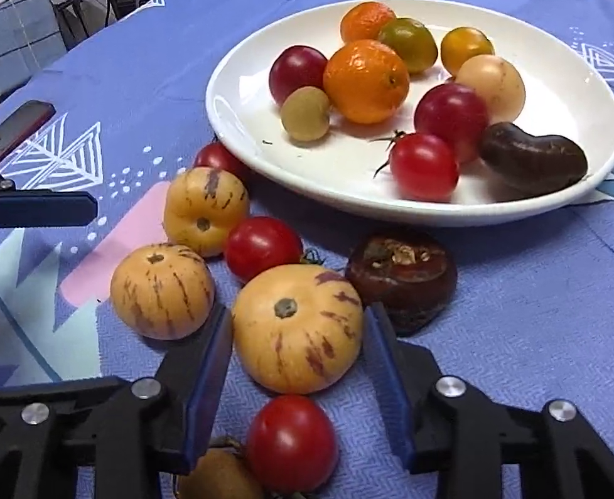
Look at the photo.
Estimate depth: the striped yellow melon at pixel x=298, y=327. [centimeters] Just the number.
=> 11.7
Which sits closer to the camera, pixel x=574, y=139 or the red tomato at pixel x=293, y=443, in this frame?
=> red tomato at pixel x=293, y=443
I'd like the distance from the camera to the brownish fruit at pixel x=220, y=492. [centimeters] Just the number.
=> 9.5
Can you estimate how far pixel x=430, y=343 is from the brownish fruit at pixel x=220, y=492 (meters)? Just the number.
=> 0.089
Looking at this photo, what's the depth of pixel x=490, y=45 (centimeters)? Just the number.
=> 20.1
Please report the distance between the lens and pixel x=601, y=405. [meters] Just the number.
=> 0.103
